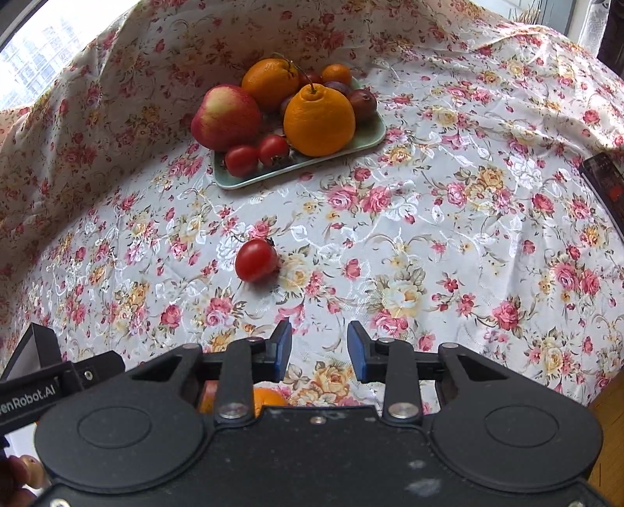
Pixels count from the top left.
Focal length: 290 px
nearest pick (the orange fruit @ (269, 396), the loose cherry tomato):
orange fruit
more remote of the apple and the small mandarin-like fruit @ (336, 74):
small mandarin-like fruit
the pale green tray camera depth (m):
0.274
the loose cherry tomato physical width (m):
0.036
